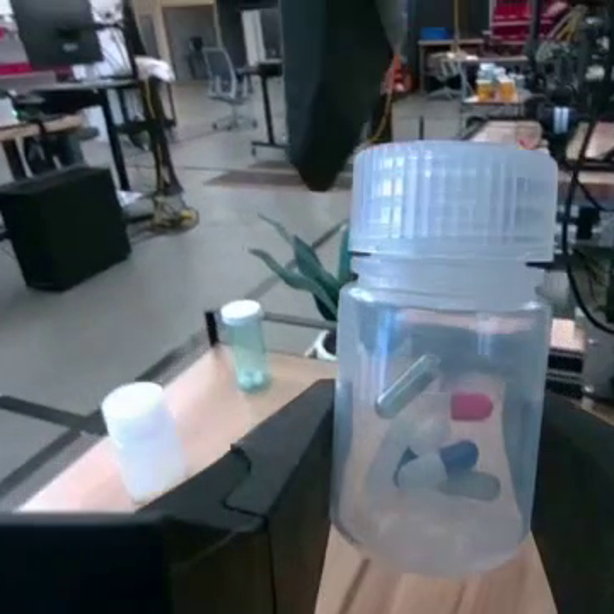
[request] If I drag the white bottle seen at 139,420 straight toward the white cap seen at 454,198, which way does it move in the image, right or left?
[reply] right
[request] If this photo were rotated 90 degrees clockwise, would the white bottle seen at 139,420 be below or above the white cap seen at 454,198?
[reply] above
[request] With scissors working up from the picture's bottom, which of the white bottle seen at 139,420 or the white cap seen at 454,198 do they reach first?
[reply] the white bottle
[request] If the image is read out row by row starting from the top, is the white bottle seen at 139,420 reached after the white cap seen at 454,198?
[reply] yes
